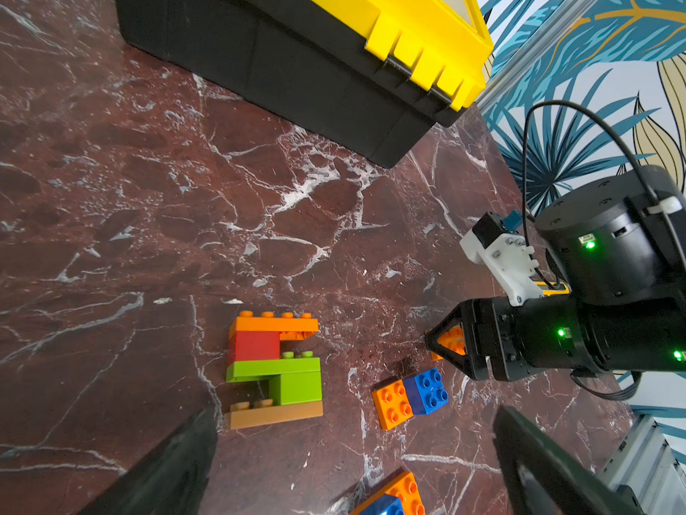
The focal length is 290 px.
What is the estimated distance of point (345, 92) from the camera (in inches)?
12.59

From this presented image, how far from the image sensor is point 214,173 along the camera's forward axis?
11.18 inches

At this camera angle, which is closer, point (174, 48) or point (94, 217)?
point (94, 217)

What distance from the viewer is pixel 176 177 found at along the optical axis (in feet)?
0.866

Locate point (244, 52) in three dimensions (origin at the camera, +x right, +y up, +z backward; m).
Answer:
(-0.098, 0.192, -0.291)

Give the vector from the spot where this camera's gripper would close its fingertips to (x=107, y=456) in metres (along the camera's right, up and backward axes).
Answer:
(-0.143, -0.060, -0.080)

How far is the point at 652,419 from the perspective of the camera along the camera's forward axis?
1.710 ft

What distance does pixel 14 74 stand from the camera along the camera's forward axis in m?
0.235

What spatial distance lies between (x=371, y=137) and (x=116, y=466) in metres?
0.370

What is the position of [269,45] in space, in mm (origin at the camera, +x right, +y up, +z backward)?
(-71, 193, -282)

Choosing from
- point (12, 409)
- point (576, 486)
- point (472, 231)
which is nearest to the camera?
point (576, 486)

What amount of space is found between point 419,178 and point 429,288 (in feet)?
0.590

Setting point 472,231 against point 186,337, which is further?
point 472,231

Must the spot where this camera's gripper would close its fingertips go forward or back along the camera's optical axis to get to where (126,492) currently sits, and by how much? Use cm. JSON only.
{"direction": "back", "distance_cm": 3.2}

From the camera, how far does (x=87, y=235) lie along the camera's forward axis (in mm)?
215

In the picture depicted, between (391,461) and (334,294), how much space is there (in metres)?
0.150

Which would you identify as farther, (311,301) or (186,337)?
(311,301)

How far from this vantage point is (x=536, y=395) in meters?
0.387

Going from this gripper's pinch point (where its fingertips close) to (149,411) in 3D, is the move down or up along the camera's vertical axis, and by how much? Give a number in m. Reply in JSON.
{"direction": "down", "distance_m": 0.044}

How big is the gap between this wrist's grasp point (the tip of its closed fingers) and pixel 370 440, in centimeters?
18.9

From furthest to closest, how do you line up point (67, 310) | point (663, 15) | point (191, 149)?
point (663, 15) > point (191, 149) > point (67, 310)

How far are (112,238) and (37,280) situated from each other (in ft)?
0.152

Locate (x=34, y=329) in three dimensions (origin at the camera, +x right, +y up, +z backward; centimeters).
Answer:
(-18.8, -4.1, -18.3)

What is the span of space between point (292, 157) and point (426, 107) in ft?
0.529

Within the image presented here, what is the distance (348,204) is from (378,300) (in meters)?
0.116

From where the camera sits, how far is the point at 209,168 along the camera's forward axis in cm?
28.4

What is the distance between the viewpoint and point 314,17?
250 mm
